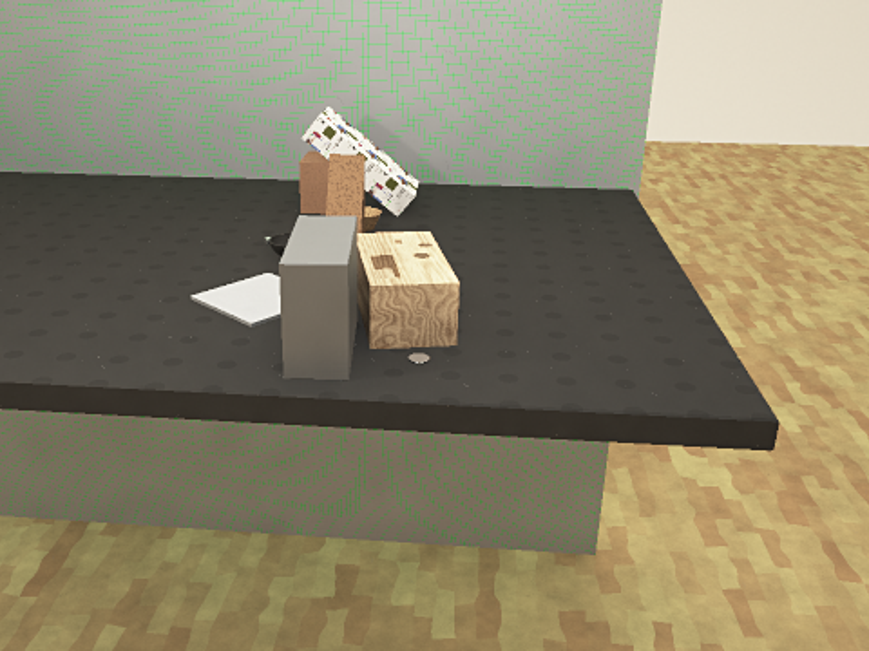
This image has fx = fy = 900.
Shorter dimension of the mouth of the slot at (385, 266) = 2.3 cm
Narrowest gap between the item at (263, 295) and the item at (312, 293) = 1.4 cm
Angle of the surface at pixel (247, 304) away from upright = 90 deg
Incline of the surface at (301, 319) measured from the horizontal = 90 deg
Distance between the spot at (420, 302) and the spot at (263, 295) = 20.8 cm
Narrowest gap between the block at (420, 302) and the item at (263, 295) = 2.8 cm
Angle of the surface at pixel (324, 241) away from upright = 90 deg
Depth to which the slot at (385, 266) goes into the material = 1.4 cm
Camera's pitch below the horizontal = 23 deg
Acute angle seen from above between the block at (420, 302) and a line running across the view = 80 deg
